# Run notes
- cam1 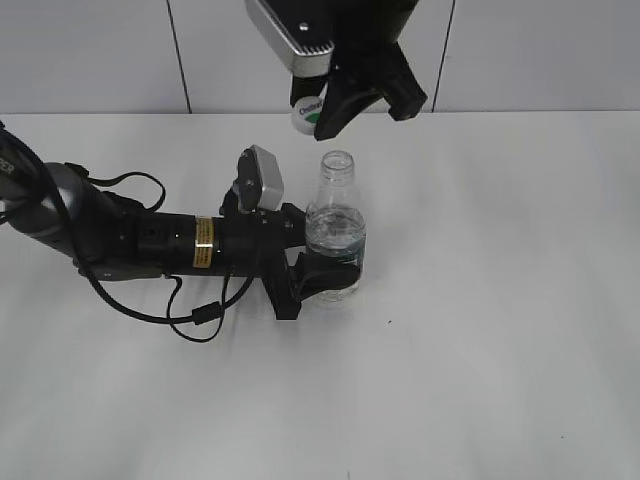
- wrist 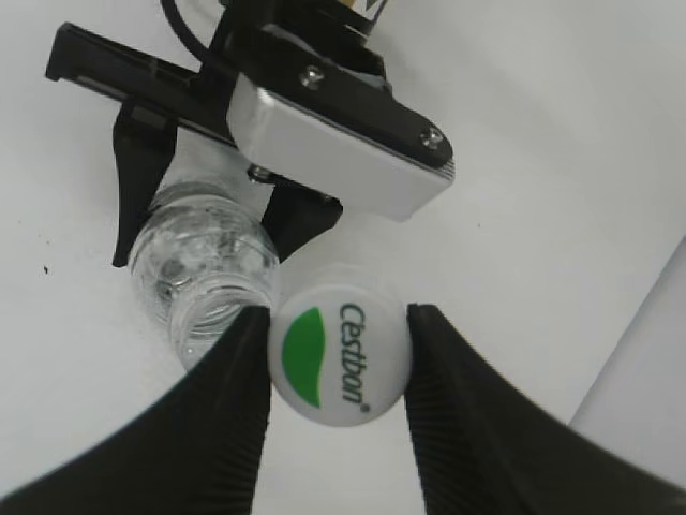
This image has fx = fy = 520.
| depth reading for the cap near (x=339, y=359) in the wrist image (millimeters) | 98 |
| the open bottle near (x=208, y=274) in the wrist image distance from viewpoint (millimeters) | 184 |
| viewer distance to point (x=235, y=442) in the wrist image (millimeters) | 86 |
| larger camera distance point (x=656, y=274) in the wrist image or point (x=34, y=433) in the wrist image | point (x=656, y=274) in the wrist image |
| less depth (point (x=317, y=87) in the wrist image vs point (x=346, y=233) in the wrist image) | point (x=317, y=87) in the wrist image |
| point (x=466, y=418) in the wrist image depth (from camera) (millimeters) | 76 |
